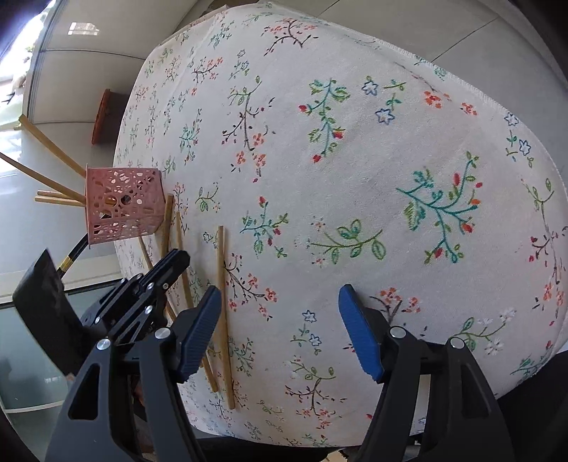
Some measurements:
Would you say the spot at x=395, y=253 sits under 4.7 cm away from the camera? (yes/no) No.
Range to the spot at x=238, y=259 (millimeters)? 166 mm.
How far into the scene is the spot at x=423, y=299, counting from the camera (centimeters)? 9.0 cm.
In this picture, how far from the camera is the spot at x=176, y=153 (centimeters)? 20.8 cm.
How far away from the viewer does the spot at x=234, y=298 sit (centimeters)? 17.5 cm.
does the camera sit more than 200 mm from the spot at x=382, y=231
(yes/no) No.
